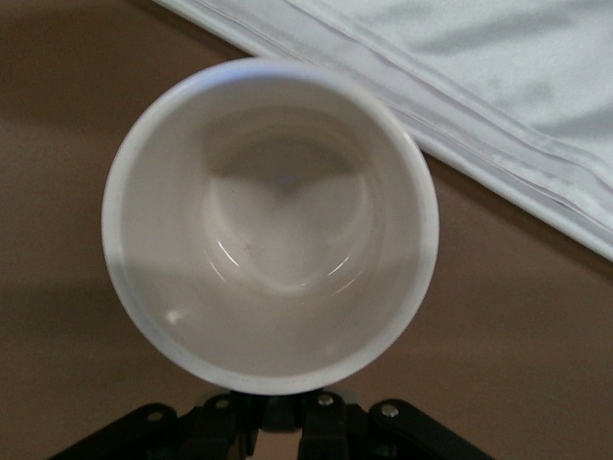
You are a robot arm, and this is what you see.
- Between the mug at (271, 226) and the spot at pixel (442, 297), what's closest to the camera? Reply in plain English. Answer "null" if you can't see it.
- The mug at (271, 226).
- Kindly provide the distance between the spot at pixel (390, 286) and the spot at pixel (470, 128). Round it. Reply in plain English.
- approx 13 cm
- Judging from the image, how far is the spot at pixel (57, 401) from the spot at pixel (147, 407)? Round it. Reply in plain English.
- Roughly 14 cm.
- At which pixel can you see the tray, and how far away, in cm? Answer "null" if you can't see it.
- null
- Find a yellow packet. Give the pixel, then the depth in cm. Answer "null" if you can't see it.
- null
